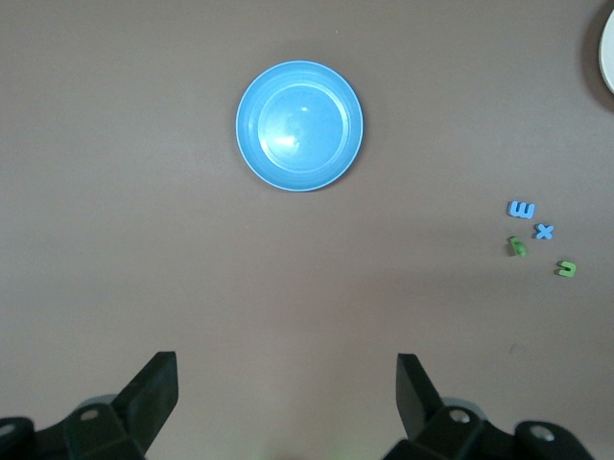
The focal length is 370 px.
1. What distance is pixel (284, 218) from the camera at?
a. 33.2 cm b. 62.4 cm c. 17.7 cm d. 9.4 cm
b.
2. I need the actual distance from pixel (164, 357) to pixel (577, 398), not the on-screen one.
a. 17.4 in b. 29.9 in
b.
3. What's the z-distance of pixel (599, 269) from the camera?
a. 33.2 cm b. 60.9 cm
b.
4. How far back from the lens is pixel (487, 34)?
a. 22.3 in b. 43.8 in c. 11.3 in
a.
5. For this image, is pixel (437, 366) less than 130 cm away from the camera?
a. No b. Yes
b.
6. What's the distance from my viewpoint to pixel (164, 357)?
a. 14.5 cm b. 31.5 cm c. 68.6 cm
a.
